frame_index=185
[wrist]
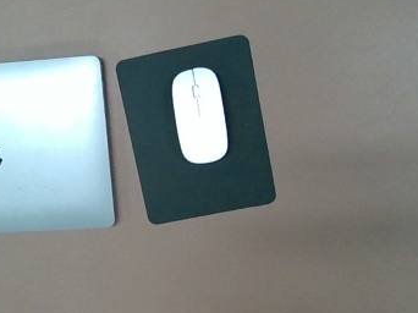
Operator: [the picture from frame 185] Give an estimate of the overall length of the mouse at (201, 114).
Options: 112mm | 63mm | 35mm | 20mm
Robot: 112mm
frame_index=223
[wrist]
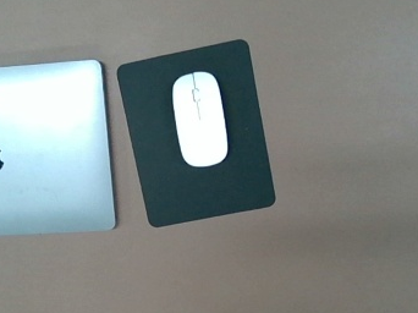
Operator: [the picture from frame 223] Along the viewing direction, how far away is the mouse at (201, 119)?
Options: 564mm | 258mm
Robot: 564mm
